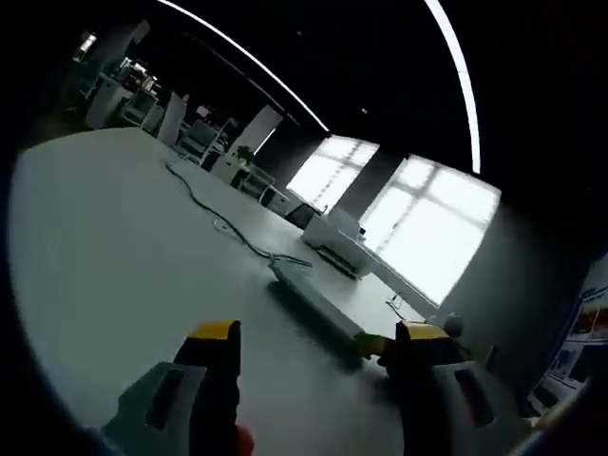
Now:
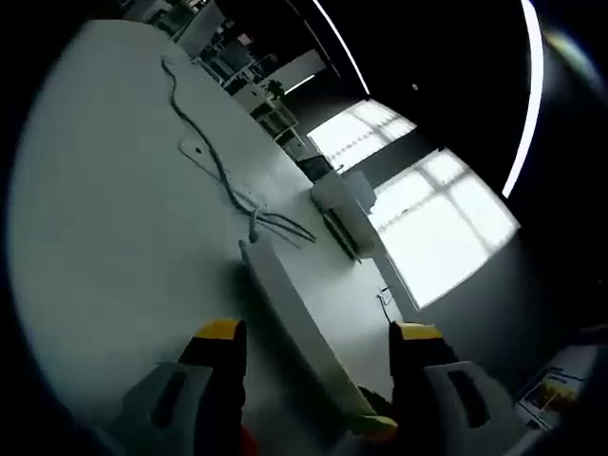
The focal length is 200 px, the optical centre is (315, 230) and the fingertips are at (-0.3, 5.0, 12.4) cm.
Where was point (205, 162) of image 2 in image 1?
[231, 233]
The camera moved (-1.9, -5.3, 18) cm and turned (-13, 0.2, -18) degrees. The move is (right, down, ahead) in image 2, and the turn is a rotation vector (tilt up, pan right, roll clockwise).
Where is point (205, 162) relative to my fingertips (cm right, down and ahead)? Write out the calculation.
In image 1: (231, 233)
Lens distortion: too large to triangulate
Depth by eye: about 23.3 cm
Right of the camera: about -15.1 cm
Down from the camera: about -9.2 cm
From the fingertips = (right, down, depth) - fingertips = (-15.1, -9.2, 23.3) - (-0.3, 5.0, 12.4) = (-14.8, -14.2, 10.9) cm
Between the fingers? no
